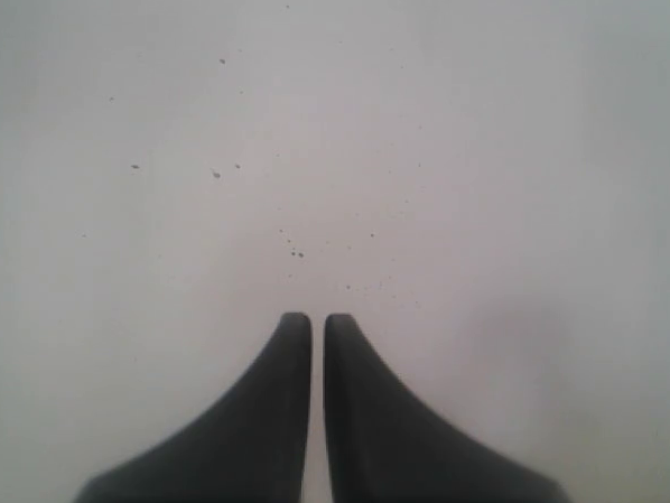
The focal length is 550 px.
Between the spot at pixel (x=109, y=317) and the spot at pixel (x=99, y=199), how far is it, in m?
0.044
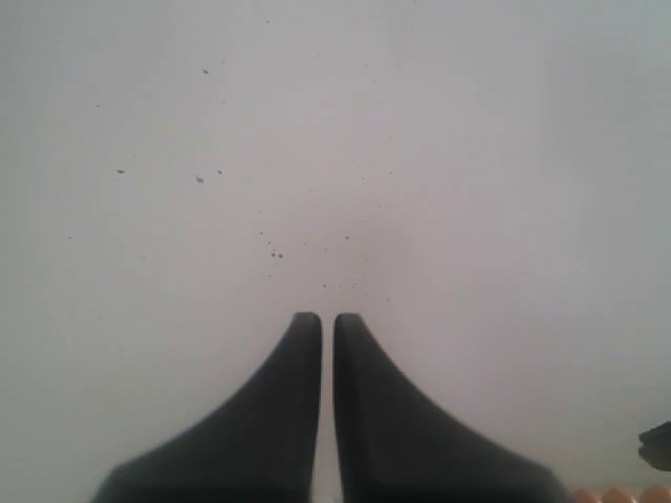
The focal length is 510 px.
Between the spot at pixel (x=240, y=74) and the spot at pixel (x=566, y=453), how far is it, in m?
0.359
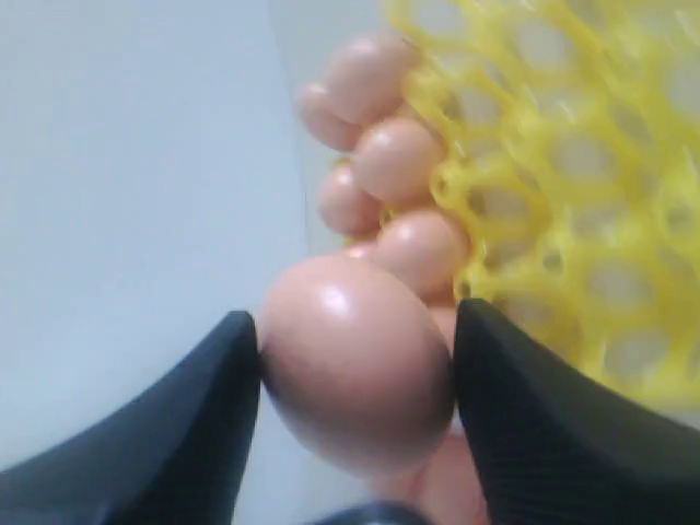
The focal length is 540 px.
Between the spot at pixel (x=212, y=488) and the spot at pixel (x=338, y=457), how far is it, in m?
0.026
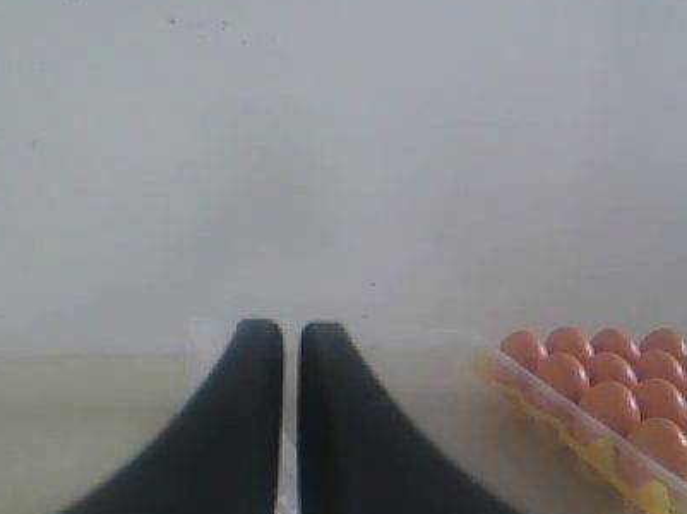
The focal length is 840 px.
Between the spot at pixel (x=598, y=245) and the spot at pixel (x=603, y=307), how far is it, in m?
0.063
